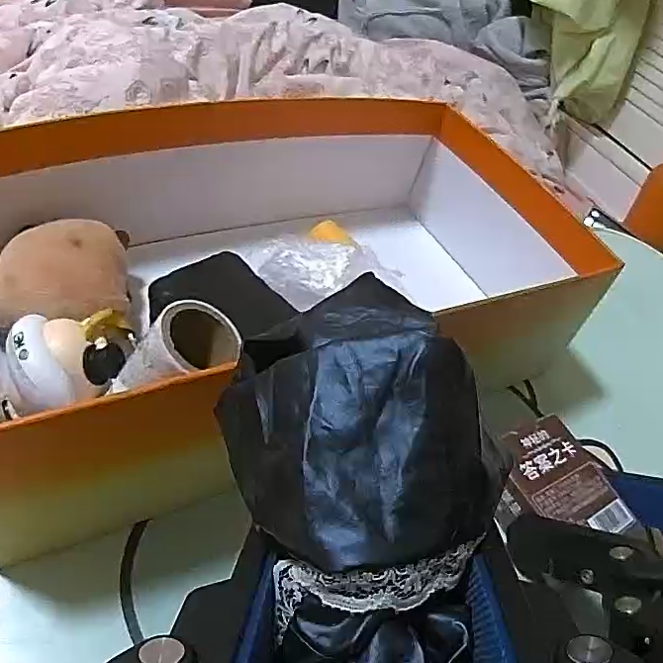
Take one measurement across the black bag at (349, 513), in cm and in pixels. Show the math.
Physical size: about 4.2 cm
Opposite edges: (260, 527), (499, 492)
Size in the image = sqrt((499 - 260)^2 + (527 - 492)^2) = 242 px
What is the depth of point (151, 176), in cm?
22.2
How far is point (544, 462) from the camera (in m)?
0.21
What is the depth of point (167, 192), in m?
0.23
